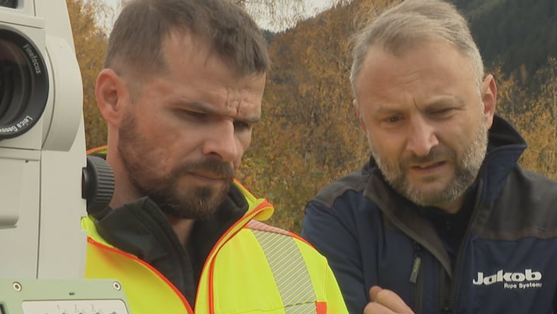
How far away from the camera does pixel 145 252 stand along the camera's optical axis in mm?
2590

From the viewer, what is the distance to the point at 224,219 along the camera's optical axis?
112 inches

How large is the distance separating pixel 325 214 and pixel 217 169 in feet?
2.87

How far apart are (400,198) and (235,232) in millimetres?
899

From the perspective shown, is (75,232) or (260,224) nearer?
(75,232)

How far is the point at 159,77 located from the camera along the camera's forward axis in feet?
9.28

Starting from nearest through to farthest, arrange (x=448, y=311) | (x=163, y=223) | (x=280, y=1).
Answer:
(x=163, y=223) < (x=448, y=311) < (x=280, y=1)

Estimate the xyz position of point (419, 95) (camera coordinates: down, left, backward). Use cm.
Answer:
(-20, -46, -340)

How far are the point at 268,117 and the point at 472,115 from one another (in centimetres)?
3191

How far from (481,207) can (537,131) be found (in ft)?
156

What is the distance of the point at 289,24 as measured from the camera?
120 ft

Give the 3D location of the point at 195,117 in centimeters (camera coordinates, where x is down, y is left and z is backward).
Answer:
(-10, 22, -278)

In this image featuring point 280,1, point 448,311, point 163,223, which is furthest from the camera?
point 280,1

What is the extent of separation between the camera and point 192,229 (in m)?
2.91

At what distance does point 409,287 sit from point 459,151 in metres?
0.47

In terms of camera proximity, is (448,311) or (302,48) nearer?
(448,311)

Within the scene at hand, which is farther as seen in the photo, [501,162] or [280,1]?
[280,1]

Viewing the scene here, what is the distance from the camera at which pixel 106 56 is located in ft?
10.4

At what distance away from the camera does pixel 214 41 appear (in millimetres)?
2834

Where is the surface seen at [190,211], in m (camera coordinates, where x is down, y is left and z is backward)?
(0.14, 0.23, -2.74)

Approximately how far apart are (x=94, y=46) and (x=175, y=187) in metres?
37.6

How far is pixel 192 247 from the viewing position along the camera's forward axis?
9.46ft

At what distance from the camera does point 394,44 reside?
3.53m
